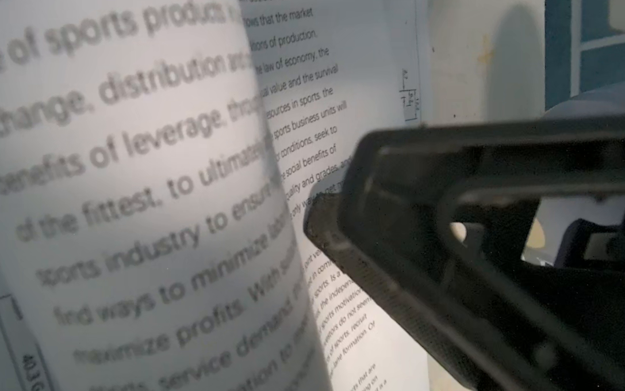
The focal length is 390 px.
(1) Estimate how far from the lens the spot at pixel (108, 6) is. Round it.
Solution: Roughly 2 in.
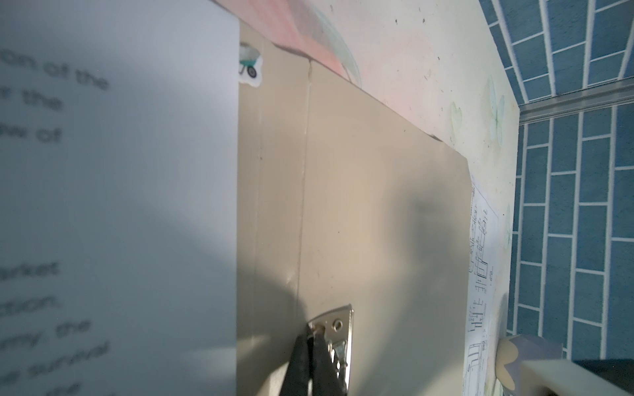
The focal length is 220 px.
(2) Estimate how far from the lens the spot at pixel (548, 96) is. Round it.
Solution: Roughly 19 in.
